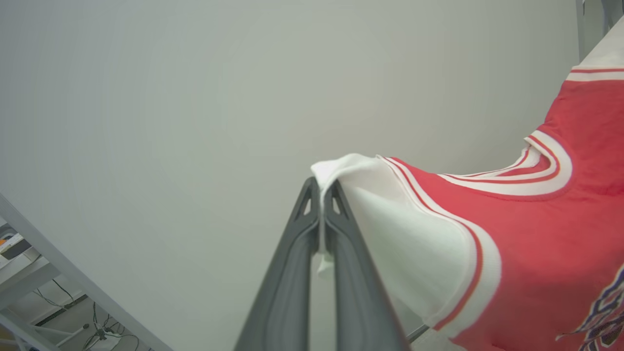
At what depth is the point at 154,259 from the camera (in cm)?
37.7

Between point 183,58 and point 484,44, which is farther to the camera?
point 484,44

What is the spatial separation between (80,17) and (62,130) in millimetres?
150

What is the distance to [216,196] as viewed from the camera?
1.275 feet

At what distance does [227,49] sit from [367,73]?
0.233 metres

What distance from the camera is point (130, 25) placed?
0.307 meters

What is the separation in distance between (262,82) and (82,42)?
0.237 metres

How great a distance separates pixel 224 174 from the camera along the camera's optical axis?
1.266ft

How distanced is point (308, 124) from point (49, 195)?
394 millimetres

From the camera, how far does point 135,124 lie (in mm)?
332

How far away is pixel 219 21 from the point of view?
13.26 inches

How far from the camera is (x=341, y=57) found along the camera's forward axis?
0.399 m

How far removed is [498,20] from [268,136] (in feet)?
1.672

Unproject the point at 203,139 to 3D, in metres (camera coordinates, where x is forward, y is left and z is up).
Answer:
(0.364, 0.167, 0.044)

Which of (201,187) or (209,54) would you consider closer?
(209,54)

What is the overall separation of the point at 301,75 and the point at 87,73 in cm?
29.5

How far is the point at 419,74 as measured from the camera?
445 mm

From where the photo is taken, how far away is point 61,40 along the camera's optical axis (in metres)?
0.285

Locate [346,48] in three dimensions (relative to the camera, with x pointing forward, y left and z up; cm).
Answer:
(39.8, -5.8, 20.0)

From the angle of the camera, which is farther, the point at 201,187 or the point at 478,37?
the point at 478,37

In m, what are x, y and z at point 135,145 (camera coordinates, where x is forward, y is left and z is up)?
(0.338, 0.256, 0.033)
